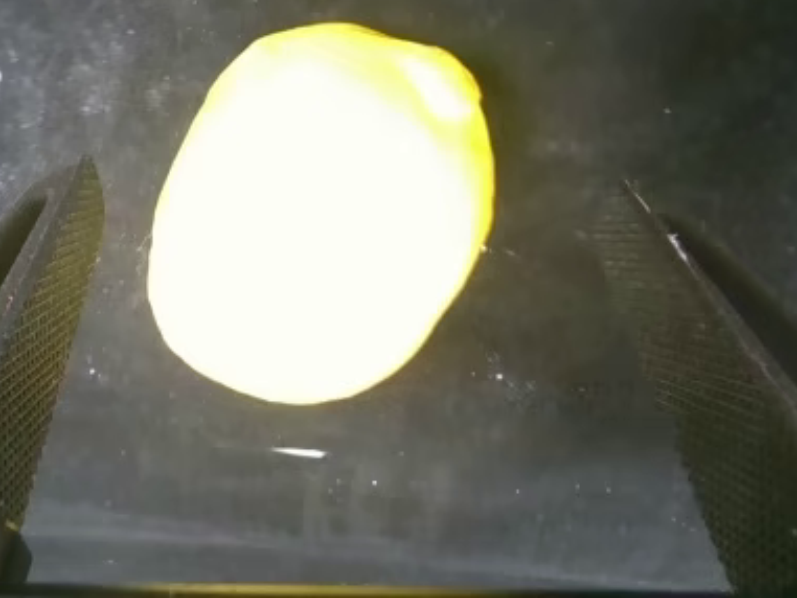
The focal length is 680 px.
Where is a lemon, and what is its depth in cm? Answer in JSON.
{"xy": [321, 212], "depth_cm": 11.2}
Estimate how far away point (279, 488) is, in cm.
24.5
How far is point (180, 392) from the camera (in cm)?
21.9
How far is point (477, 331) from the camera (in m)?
0.19
